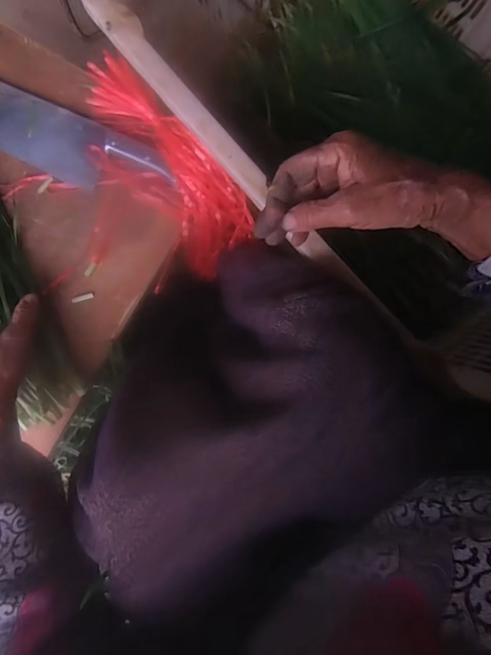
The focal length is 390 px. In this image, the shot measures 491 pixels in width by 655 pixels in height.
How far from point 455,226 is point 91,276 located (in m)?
0.393

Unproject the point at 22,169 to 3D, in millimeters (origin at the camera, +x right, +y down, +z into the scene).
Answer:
(-281, -199, 487)

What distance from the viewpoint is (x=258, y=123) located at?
0.736m

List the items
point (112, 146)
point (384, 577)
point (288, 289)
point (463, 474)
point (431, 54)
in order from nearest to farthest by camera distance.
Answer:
point (384, 577) → point (463, 474) → point (288, 289) → point (112, 146) → point (431, 54)

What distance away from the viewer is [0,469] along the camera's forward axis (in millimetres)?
336

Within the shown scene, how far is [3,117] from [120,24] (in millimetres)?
188

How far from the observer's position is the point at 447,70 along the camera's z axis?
2.060ft

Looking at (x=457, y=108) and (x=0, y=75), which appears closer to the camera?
(x=0, y=75)

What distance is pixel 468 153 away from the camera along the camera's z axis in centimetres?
65.9

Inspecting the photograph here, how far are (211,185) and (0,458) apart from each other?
35.9 centimetres

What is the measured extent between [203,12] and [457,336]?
63.5 cm

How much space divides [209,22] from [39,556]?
0.749 metres

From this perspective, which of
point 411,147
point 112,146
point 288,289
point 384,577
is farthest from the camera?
point 411,147

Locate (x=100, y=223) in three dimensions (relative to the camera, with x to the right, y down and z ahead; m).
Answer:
(-0.180, -0.129, 0.482)

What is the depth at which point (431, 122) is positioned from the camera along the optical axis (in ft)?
2.178

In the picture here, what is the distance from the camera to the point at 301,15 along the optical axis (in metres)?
0.683

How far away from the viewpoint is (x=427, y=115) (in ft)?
2.169

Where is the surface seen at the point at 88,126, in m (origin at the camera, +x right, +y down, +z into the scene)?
(-0.189, -0.242, 0.469)

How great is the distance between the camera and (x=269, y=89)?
0.706 metres

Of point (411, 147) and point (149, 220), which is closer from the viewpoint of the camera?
point (149, 220)

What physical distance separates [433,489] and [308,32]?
74.8cm

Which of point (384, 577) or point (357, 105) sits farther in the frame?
point (357, 105)

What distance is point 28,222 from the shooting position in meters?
0.476
